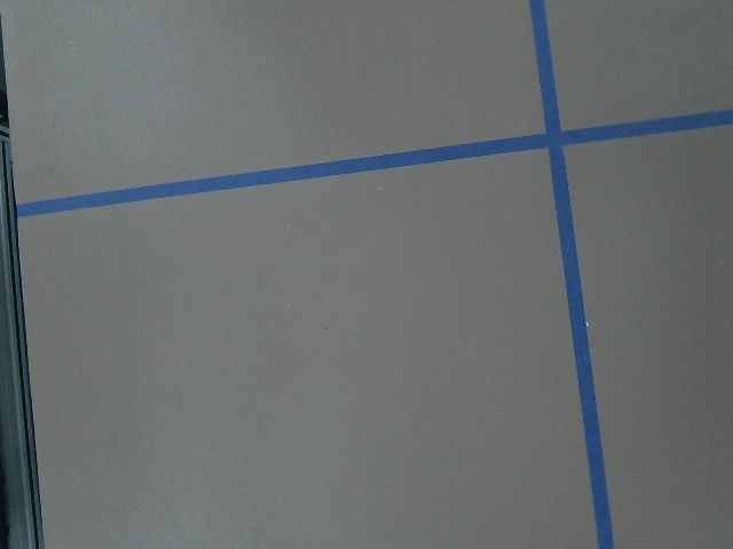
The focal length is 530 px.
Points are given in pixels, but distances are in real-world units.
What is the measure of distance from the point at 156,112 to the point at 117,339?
0.17m

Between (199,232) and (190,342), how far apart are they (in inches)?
3.17

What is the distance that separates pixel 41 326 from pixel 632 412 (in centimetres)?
42.8

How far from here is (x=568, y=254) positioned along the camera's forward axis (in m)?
0.36

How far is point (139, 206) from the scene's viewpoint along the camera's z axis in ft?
1.29

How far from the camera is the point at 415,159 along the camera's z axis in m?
0.38

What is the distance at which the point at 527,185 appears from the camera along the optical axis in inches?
14.47

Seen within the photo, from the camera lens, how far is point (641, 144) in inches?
14.21

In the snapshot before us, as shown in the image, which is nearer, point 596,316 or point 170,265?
point 596,316

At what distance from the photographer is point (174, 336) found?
15.30 inches

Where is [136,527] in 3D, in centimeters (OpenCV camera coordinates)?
(-16.8, 18.4, 38.8)

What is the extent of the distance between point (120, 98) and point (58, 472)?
11.14 inches

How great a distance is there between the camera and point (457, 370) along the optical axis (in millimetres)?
369

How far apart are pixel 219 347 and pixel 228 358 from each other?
0.01 metres

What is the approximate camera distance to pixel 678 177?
35.8 centimetres

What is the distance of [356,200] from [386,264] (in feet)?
0.17

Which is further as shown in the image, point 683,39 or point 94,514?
point 94,514

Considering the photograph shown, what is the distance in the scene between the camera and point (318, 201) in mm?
381

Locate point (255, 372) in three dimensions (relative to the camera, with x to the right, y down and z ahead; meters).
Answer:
(-0.080, 0.069, 0.383)

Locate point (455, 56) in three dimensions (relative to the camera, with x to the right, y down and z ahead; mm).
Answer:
(62, -155, 374)
